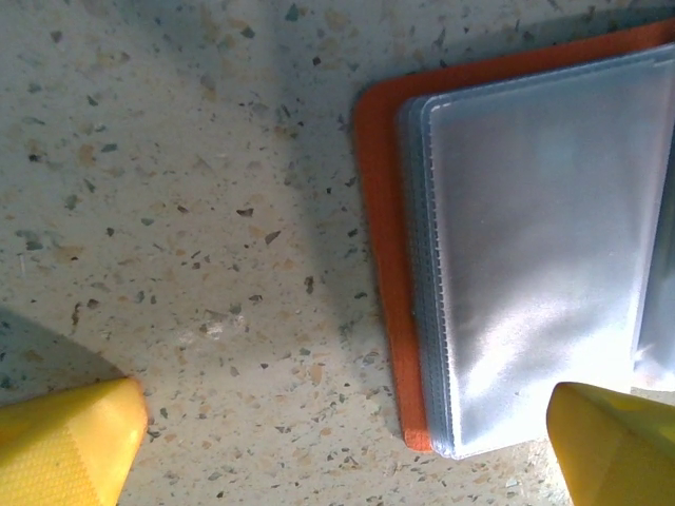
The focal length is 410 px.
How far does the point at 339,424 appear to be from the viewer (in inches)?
4.34

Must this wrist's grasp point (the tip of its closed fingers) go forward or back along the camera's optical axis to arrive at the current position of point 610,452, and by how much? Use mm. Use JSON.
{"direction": "back", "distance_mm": 20}

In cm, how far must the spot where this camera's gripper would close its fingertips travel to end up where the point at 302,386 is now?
1.4

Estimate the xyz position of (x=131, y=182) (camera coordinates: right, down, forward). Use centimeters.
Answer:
(-3.8, -1.3, 7.6)

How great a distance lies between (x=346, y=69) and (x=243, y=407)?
8.1 centimetres

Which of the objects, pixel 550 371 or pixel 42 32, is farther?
pixel 550 371

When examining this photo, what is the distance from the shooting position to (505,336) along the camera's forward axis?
0.317ft

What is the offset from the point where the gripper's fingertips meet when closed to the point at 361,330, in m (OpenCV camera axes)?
(0.005, -0.015, 0.008)

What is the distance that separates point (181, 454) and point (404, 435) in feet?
0.20

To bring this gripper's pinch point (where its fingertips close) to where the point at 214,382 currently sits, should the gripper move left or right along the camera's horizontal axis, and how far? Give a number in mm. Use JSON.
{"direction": "left", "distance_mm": 30}

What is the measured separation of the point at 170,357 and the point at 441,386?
6.5 centimetres

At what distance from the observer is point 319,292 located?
0.09 metres

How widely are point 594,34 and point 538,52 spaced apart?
15mm

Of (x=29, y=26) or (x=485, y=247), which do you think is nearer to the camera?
(x=29, y=26)

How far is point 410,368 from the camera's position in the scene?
106mm

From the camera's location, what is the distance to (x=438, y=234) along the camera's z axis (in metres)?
0.08

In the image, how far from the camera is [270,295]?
91mm

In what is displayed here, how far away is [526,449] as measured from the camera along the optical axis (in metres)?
0.13

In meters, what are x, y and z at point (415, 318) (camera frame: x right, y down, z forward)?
(0.019, 0.016, 0.101)

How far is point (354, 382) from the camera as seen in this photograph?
0.11 metres

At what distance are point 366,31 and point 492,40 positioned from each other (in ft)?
0.09

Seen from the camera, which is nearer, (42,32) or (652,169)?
(42,32)

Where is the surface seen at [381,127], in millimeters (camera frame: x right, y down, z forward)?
(9, -25, 82)

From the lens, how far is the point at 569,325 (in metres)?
0.10

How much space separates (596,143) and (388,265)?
49 millimetres
